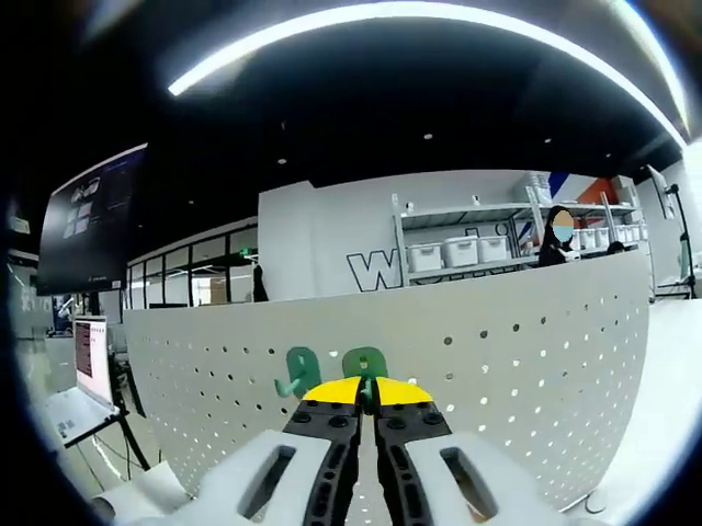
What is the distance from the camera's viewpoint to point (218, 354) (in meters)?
0.17

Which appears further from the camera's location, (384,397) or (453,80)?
(453,80)

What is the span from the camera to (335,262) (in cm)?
267.2

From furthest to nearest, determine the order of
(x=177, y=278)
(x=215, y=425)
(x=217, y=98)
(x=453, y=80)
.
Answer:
(x=177, y=278)
(x=453, y=80)
(x=217, y=98)
(x=215, y=425)

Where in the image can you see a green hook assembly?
[365,362]

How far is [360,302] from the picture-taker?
152mm

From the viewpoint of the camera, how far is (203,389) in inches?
6.61

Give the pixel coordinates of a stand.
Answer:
(134,425)

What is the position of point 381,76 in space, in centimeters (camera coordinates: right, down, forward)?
(14.0, -165.8, 147.4)

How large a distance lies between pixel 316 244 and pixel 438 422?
2.73 metres

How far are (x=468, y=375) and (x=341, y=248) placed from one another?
2593mm

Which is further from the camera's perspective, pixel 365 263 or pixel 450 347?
pixel 365 263

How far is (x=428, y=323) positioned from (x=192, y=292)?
471.8 cm

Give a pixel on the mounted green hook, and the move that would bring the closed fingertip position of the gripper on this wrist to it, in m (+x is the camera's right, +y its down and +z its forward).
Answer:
(294, 370), offset (-0.063, 0.020, 0.026)

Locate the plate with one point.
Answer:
(527, 351)

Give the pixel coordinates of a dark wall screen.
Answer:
(93,203)

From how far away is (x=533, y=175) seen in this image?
2.05 metres

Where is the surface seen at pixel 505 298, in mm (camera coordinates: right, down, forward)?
(95, 20, 137)

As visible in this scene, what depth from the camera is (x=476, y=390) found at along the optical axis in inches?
5.25

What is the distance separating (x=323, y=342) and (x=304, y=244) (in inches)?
101.31

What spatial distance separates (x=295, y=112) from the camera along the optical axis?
1780 mm

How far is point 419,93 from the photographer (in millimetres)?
1672
